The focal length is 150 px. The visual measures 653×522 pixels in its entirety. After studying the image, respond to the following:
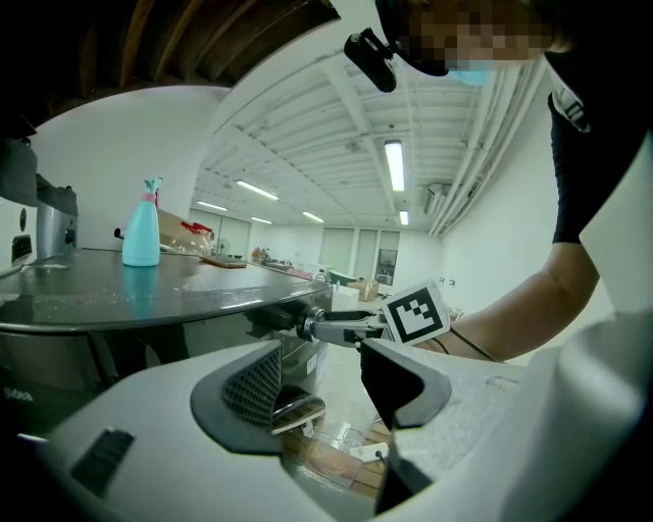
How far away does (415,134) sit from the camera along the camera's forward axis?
1458 millimetres

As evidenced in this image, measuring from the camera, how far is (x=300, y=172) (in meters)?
3.103

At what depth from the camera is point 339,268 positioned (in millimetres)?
5289

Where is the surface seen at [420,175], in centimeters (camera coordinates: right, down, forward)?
(179.3, -158.5, 231.1)

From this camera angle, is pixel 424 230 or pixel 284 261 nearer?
pixel 424 230

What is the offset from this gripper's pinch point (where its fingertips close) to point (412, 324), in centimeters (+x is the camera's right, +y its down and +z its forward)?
(9.5, 1.9, 4.4)

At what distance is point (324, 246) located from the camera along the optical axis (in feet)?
17.981

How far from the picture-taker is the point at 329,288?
0.346 metres

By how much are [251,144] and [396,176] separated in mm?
2417

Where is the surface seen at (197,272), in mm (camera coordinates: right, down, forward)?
(-249, 21, 254)

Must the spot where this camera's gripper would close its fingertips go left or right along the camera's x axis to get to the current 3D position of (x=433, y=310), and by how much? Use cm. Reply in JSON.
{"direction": "right", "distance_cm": 11.6}

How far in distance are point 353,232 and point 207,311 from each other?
5.264m

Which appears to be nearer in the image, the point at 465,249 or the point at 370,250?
the point at 465,249

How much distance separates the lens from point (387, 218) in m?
4.407

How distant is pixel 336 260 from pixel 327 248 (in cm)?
55.7

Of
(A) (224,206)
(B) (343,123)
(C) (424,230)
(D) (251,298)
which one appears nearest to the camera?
(D) (251,298)

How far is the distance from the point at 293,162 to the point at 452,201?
324.5cm

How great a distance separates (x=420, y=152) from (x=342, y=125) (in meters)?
1.217

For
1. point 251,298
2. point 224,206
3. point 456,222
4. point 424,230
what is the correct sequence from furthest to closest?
point 224,206, point 424,230, point 456,222, point 251,298

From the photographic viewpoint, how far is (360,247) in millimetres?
5101

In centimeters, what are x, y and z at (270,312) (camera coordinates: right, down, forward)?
(-6.8, 6.6, 18.8)

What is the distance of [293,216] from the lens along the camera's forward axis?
5.274 meters

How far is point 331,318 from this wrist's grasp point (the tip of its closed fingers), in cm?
19.7

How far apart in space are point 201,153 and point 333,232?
4.436 meters

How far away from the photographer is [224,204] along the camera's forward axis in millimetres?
5026

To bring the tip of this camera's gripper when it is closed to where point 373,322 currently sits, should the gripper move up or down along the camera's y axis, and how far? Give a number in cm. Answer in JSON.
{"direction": "down", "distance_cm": 2.7}

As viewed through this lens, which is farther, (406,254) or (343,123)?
(406,254)
